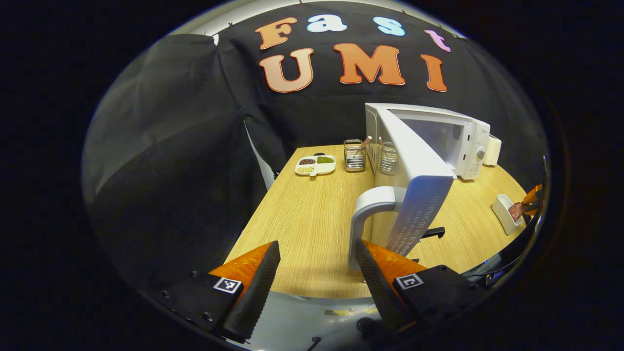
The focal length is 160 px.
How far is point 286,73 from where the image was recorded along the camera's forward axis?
2.221 feet

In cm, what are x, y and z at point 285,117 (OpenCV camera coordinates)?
(-15.8, -41.7, 86.7)

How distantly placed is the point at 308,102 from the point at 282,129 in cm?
27.1

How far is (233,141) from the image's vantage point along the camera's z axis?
787mm

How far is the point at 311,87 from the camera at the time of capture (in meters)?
0.717

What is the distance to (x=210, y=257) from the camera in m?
0.574

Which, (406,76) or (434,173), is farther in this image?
(406,76)

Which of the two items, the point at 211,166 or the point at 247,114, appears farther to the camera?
the point at 247,114

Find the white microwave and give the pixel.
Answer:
(468, 141)

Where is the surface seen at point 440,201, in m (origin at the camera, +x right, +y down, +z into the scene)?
(0.085, 0.017, 0.075)

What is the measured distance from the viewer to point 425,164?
8.1 cm

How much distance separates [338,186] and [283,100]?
666mm

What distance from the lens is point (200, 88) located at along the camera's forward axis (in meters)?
0.482

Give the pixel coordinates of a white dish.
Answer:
(504, 217)

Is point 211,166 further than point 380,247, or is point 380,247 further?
point 211,166

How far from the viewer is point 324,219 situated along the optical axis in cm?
38.5

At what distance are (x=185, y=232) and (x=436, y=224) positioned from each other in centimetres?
88.5

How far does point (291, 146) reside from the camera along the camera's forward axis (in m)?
1.033

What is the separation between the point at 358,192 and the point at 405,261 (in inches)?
15.19
